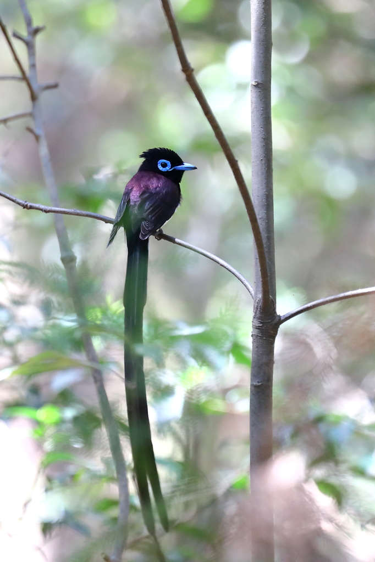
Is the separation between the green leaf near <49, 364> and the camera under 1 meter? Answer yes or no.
yes
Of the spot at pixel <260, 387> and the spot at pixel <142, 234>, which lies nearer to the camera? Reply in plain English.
From the camera's viewpoint, the closer of the spot at pixel <260, 387> and the spot at pixel <142, 234> is the spot at pixel <260, 387>.
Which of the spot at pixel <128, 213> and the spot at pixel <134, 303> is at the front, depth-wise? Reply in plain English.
From the camera's viewpoint, the closer of the spot at pixel <128, 213> and the spot at pixel <134, 303> is the spot at pixel <134, 303>.
